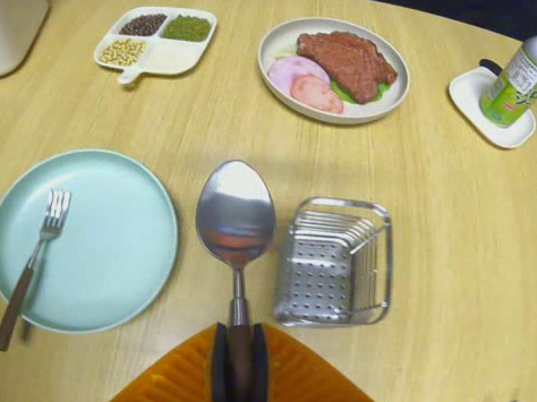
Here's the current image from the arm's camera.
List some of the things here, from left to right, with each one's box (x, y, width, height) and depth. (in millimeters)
- white divided dish: [92, 6, 126, 79]; 458 mm
- white plate with meat: [258, 17, 152, 108]; 437 mm
- white divided dish: [258, 17, 152, 108]; 472 mm
- metal grater: [274, 197, 118, 129]; 311 mm
- white divided dish: [449, 67, 88, 81]; 443 mm

